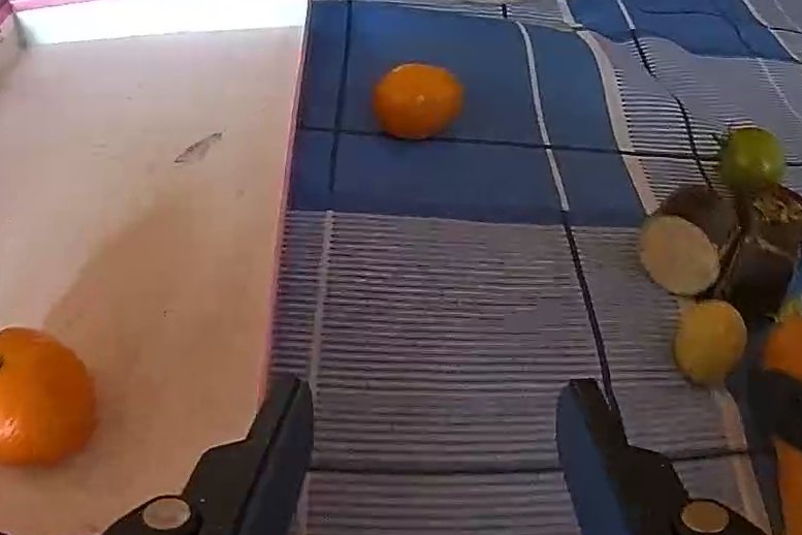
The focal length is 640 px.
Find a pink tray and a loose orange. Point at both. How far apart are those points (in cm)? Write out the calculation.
Pink tray: at (180, 194), depth ≈ 23.1 cm
Loose orange: at (418, 100), depth ≈ 26.1 cm
Offset across the image ≈ 10.0 cm
Depth offset = 26.1 - 23.1 = 3.0 cm
Distance = √(offset across the image² + depth offset²) = √(10.0² + 3.0²) = 10.4 cm
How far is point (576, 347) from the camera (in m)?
0.20
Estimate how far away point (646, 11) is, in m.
0.39
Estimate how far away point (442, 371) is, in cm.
19.2
